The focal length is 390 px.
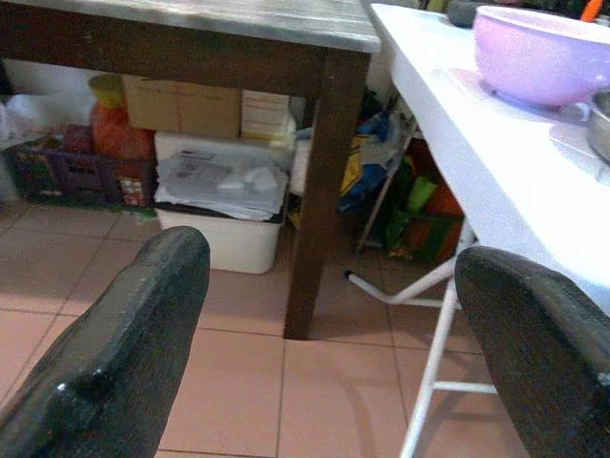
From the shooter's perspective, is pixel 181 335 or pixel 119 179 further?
pixel 119 179

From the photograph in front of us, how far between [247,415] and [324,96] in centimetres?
66.3

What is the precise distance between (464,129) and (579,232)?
0.139 m

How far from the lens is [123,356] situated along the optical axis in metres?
0.058

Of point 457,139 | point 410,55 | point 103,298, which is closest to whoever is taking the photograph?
point 103,298

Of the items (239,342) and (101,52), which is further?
(239,342)

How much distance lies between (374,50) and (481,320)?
508 mm

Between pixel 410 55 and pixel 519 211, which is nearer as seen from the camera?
pixel 519 211

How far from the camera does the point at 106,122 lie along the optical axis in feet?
3.671

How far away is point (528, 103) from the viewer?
14.50 inches

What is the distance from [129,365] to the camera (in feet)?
0.194

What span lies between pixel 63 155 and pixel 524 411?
1.344 metres

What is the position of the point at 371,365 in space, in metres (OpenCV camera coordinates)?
(0.150, 0.339, 0.941)

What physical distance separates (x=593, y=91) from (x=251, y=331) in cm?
83.9

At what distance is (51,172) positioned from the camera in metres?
1.186

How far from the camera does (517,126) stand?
325mm

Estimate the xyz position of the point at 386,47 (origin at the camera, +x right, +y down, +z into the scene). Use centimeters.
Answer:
(11.4, -26.4, 57.2)

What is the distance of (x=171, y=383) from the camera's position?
0.254ft

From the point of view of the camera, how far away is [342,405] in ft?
2.824

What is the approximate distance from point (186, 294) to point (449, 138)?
0.308 m

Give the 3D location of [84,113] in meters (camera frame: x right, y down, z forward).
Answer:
(-0.735, -0.369, 1.261)

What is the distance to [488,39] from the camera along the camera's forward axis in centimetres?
36.0

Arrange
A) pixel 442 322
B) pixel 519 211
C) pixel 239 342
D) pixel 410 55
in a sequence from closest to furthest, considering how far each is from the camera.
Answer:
pixel 519 211, pixel 410 55, pixel 442 322, pixel 239 342
